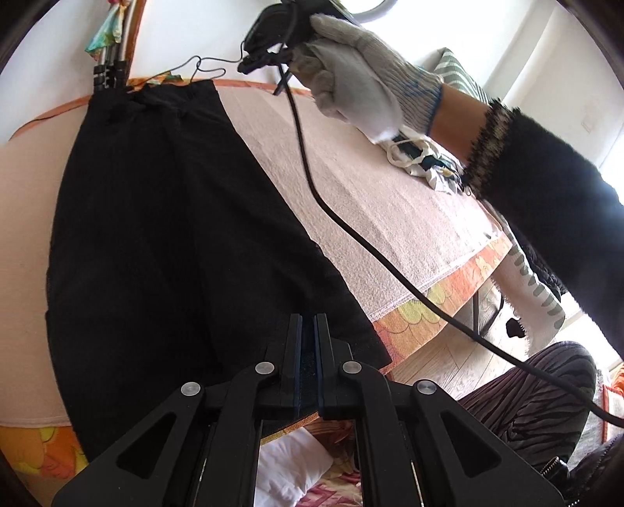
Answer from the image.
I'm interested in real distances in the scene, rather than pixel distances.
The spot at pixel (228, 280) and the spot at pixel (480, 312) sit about 108.6 centimeters from each other.
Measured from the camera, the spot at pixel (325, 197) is 24.1 centimeters away.
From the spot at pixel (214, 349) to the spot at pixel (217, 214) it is 10.3 centimeters.
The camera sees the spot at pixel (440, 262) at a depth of 25.5 centimeters.
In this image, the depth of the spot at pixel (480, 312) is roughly 83.6 centimeters.
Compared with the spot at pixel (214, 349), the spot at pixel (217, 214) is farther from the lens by 5.6 centimeters.
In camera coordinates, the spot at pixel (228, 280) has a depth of 14.6 centimeters.
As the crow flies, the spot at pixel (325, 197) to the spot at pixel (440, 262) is 15.5 centimeters.
